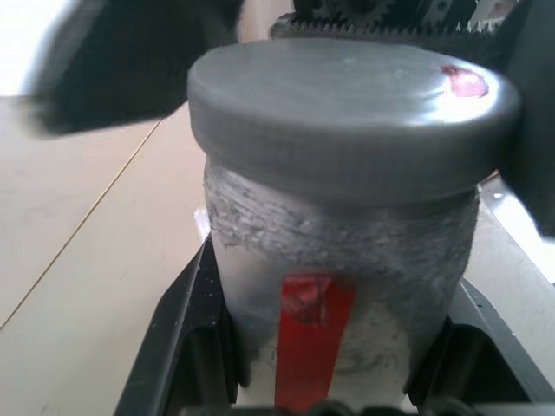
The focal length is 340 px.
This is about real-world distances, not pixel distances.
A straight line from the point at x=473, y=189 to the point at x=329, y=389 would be 4.3cm long.
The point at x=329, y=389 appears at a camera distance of 6.2cm.
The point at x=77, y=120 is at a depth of 6.8cm.
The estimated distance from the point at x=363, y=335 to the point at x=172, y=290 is 3.6cm.
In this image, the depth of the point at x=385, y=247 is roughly 5.5cm.
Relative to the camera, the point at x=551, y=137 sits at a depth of 5.0cm.
